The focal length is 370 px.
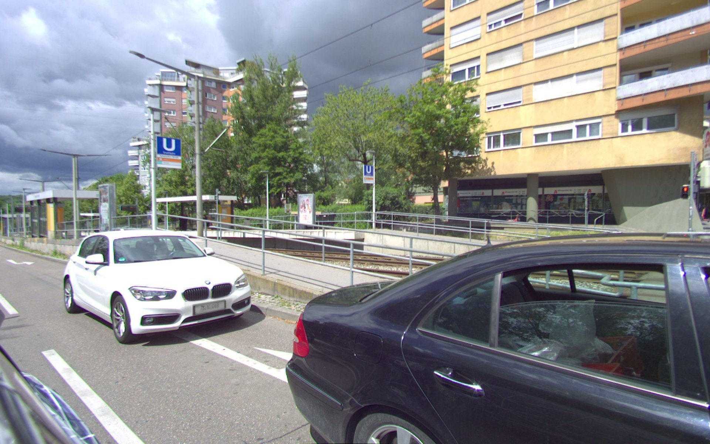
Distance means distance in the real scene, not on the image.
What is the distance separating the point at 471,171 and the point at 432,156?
5222mm

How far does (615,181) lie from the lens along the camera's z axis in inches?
878

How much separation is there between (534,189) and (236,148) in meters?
40.5

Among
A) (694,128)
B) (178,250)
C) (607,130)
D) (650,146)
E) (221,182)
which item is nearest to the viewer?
(178,250)

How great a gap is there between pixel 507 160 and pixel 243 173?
3969 centimetres

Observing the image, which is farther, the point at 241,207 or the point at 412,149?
the point at 241,207

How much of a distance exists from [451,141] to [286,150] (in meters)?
33.9

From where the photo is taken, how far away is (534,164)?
24.3m

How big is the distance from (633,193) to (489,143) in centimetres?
938

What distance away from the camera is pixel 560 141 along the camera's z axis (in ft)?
76.5

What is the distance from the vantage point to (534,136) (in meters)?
24.4

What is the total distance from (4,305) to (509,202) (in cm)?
2968

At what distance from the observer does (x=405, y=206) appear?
30603 millimetres

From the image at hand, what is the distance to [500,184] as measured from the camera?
1166 inches

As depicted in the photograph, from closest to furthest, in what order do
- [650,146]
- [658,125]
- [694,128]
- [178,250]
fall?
[178,250]
[694,128]
[650,146]
[658,125]

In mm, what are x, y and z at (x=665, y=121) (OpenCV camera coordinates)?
(20955, -6401, 24473)

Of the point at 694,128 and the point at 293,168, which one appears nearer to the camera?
the point at 694,128

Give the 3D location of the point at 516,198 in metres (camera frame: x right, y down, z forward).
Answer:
(12.96, -1.70, 28.64)

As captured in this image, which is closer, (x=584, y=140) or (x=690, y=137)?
(x=690, y=137)

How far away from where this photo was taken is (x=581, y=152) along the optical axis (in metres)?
22.4

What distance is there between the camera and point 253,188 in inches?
2110

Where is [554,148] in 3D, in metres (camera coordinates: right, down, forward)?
(13.00, -4.45, 23.45)

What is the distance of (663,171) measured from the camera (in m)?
20.7
